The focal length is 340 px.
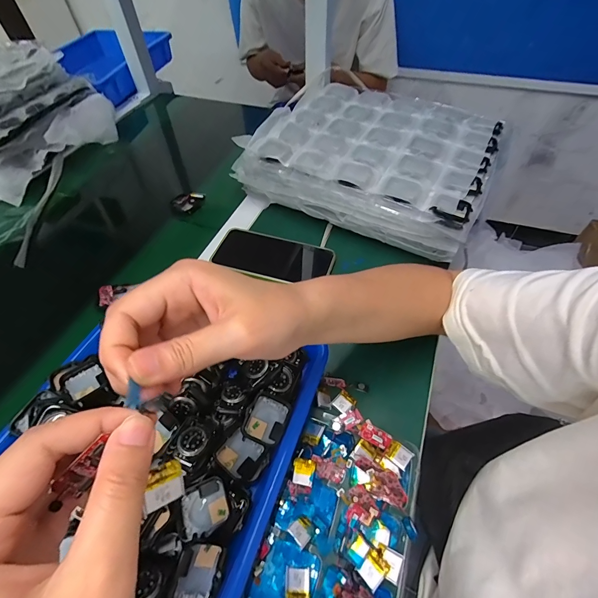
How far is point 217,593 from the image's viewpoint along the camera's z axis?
0.24m

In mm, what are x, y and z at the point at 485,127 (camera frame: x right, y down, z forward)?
(266, -244, 480)

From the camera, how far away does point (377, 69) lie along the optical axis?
82.3 centimetres

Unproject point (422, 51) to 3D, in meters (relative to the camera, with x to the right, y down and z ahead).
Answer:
(0.326, -0.654, 0.889)

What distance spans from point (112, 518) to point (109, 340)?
0.239 ft

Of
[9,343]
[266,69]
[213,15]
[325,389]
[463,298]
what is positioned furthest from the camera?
[213,15]

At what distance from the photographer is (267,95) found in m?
1.15

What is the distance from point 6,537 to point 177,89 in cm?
141.0

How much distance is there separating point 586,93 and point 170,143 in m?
0.95

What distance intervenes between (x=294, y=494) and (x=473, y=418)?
1.821ft

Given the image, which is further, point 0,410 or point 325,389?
point 0,410

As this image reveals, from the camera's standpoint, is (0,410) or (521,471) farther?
(0,410)

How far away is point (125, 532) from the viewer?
116 millimetres

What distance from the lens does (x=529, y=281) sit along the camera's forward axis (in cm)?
26.4

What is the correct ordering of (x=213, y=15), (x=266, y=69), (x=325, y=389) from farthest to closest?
1. (x=213, y=15)
2. (x=266, y=69)
3. (x=325, y=389)

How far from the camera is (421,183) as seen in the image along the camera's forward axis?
0.42 meters

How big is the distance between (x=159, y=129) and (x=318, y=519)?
0.90 metres

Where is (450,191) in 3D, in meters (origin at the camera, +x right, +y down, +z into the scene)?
(0.187, -0.133, 0.417)

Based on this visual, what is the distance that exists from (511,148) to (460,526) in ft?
3.21

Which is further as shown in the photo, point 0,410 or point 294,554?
point 0,410

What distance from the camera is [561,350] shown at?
9.06 inches

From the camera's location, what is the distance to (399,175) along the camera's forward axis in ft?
1.44

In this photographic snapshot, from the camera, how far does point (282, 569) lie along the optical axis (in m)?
0.26
